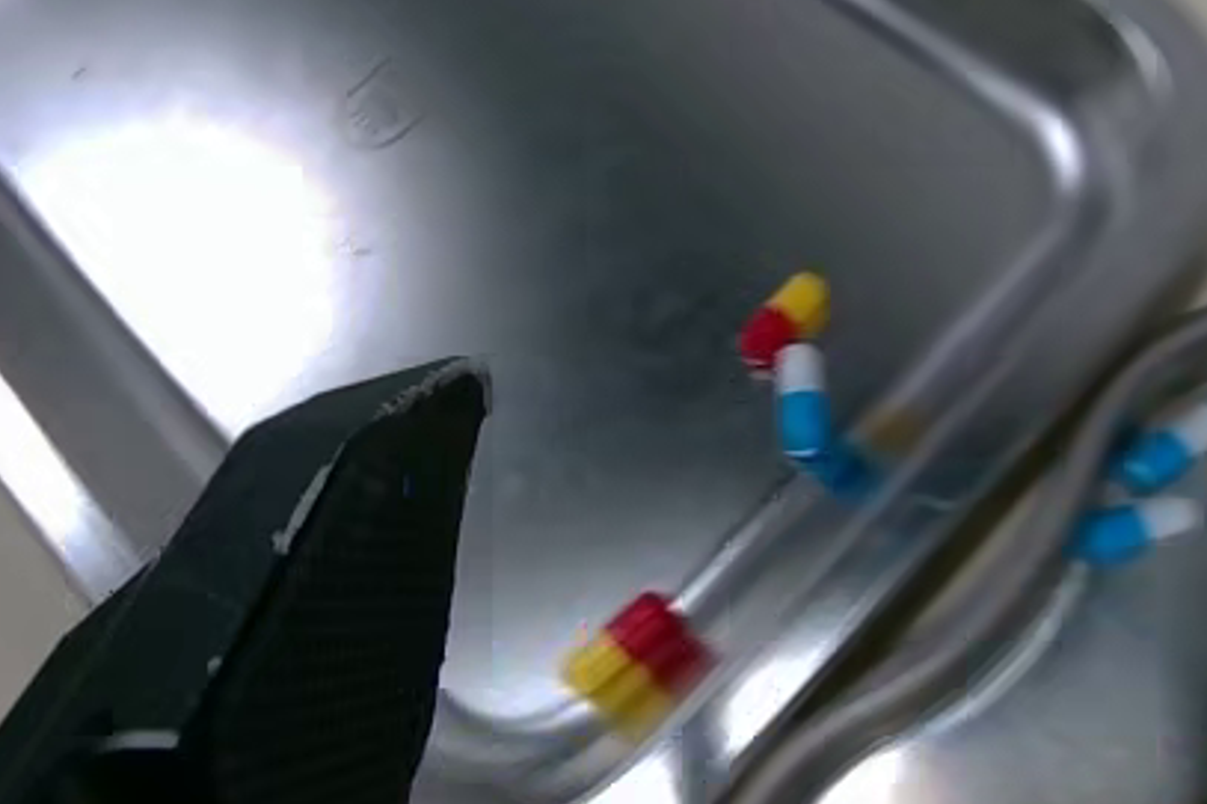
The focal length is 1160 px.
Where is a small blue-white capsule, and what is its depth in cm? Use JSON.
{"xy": [1116, 532], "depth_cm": 18.7}
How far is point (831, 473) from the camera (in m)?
0.20
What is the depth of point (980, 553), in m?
0.18
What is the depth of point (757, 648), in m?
0.17
